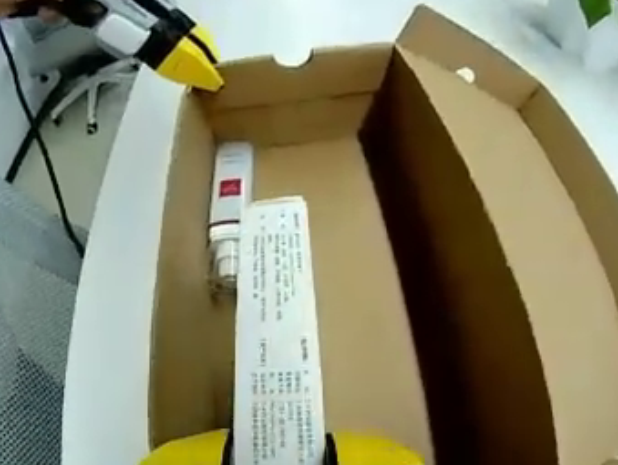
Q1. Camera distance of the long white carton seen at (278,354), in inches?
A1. About 4.6 in.

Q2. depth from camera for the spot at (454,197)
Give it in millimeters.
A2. 199 mm, roughly.

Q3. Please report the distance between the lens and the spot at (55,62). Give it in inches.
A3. Around 53.7 in.

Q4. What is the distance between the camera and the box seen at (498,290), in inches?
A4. Close to 6.2 in.

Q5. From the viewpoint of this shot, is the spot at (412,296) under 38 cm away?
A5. Yep

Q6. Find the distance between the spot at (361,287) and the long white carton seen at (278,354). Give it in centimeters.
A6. 13.3 cm or so.

